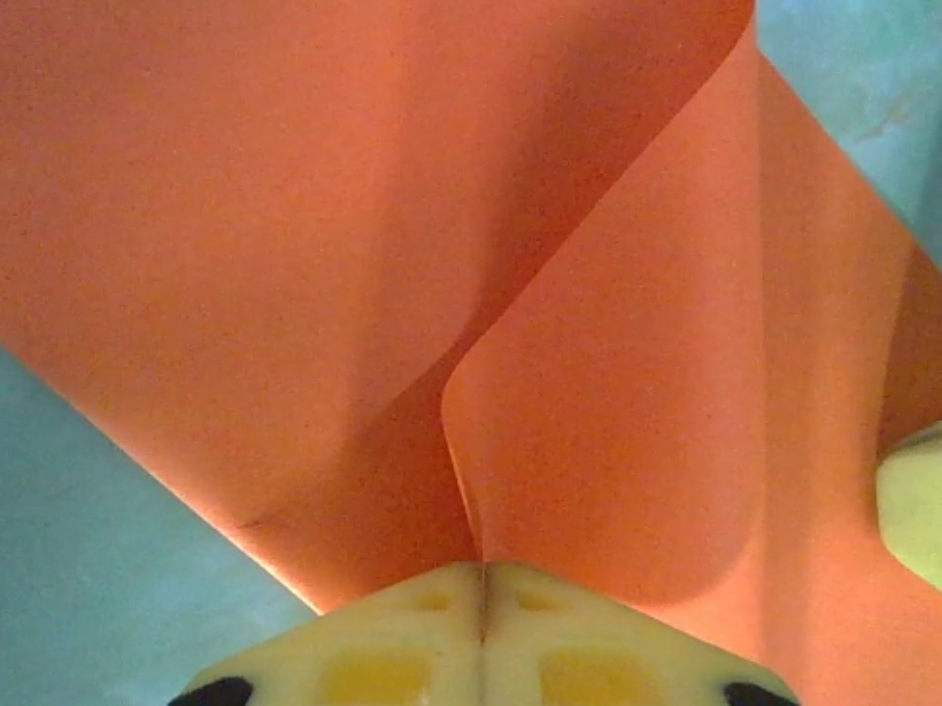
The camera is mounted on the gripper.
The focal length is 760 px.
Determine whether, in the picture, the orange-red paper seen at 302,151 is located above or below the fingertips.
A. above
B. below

A. above

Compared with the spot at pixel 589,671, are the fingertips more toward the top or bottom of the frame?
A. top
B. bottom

A. top

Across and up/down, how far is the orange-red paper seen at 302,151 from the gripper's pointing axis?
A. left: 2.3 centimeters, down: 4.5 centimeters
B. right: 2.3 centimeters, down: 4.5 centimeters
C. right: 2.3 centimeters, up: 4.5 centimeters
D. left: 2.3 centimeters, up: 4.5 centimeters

D. left: 2.3 centimeters, up: 4.5 centimeters

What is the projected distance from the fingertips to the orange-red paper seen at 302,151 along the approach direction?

2.1 centimeters

